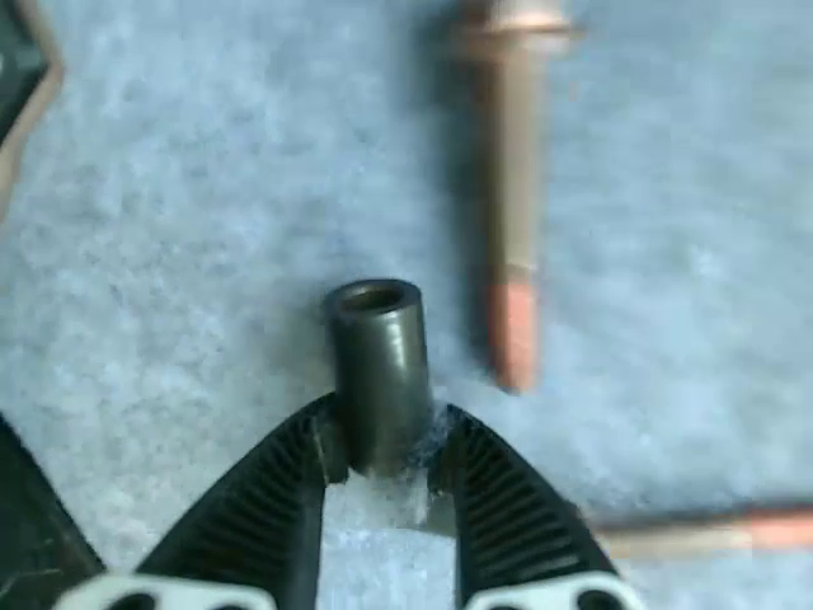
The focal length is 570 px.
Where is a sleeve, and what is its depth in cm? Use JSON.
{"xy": [377, 355], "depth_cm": 9.9}
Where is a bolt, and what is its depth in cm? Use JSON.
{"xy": [512, 189], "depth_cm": 9.3}
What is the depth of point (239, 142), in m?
0.100
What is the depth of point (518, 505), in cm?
9.2
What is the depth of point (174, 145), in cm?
10.0
